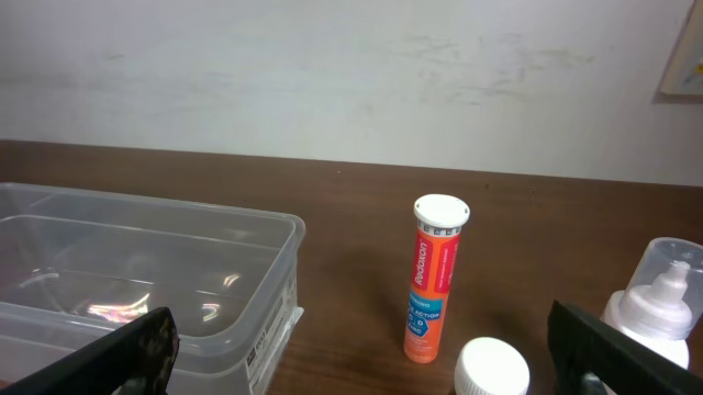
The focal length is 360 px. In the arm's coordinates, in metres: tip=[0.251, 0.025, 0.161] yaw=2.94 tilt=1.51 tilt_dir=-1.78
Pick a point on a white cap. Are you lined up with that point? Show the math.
White cap: pixel (491, 373)
Spot straight below the gripper: below the image
Error right in the image: about 0.060 m
Error up in the image: about 0.029 m
Image right, in the arm's axes = (cos(yaw), sin(yaw)) = (cos(2.94), sin(2.94)) = (-0.980, 0.200)
Image up, in the arm's axes = (-sin(yaw), cos(yaw)) = (-0.200, -0.980)
Move = error right * image right + error up * image up = 0.060 * (-0.980, 0.200) + 0.029 * (-0.200, -0.980) = (-0.065, -0.016) m
Target = tip + move = (0.251, 0.025) + (-0.065, -0.016) = (0.186, 0.009) m
Distance to move = sqrt((-0.065)^2 + (-0.016)^2) = 0.067 m
Lined up (within 0.02 m)? 0.067 >= 0.02, so no
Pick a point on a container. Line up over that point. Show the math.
Container: pixel (443, 213)
Spot straight below the gripper: below the image
Error right in the image: about 0.058 m
Error up in the image: about 0.121 m
Image right, in the arm's axes = (cos(yaw), sin(yaw)) = (cos(2.94), sin(2.94)) = (-0.980, 0.200)
Image up, in the arm's axes = (-sin(yaw), cos(yaw)) = (-0.200, -0.980)
Move = error right * image right + error up * image up = 0.058 * (-0.980, 0.200) + 0.121 * (-0.200, -0.980) = (-0.081, -0.107) m
Target = tip + move = (0.251, 0.025) + (-0.081, -0.107) = (0.170, -0.082) m
Distance to move = sqrt((-0.081)^2 + (-0.107)^2) = 0.134 m
Already lined up (within 0.02 m)? 0.134 >= 0.02, so no
